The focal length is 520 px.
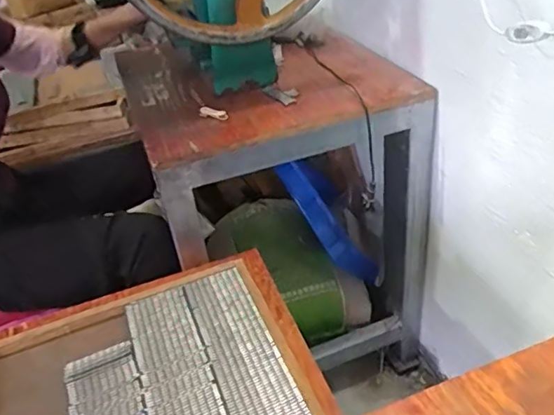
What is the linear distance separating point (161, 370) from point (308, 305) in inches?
22.85

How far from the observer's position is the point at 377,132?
2.969 feet

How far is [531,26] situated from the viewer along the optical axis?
56.1cm

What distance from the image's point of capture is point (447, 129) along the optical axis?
3.078 feet

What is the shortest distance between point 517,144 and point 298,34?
0.60 m

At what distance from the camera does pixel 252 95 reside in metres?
0.96

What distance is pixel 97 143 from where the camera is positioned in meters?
1.36

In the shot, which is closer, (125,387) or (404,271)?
(125,387)

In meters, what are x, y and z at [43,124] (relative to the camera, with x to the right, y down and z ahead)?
(-0.569, -0.204, 1.297)

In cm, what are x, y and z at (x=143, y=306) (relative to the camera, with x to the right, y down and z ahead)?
(-19.5, 14.5, 78.2)

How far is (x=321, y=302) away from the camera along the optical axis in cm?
122.9

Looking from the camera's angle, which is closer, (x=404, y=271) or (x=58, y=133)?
(x=404, y=271)

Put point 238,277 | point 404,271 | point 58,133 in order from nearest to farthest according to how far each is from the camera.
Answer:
point 238,277 → point 404,271 → point 58,133

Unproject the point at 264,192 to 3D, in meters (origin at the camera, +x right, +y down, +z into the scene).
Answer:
(-0.036, -0.043, 1.492)

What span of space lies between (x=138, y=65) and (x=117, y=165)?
249 mm

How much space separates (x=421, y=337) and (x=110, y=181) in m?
0.81

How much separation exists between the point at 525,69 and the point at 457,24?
18.2cm

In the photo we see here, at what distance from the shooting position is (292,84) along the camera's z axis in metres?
1.01

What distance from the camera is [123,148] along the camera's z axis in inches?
51.53

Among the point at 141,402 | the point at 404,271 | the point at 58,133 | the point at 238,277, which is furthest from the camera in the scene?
the point at 58,133

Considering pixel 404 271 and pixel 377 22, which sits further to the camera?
pixel 404 271

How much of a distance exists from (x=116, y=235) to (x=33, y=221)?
0.550ft

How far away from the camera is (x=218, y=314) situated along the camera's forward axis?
75.7 cm
